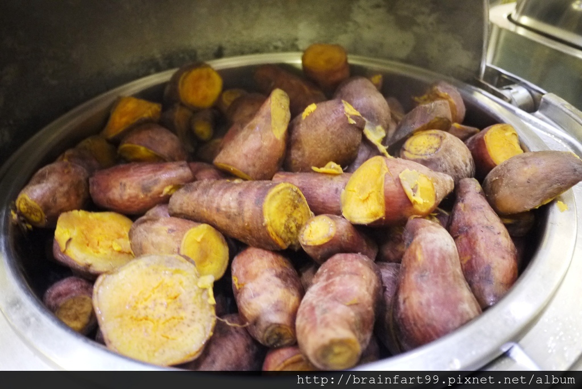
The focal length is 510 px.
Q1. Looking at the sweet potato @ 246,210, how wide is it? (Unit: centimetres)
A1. Close to 5cm.

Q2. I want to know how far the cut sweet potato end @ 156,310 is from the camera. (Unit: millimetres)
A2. The cut sweet potato end @ 156,310 sits about 364mm away.

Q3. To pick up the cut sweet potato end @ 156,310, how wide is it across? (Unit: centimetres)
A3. Roughly 8cm.

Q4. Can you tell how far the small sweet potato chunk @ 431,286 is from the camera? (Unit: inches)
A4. It's 14in away.

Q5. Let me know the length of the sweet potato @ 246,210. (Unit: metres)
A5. I'd put the sweet potato @ 246,210 at 0.11m.

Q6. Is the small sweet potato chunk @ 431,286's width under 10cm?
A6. yep

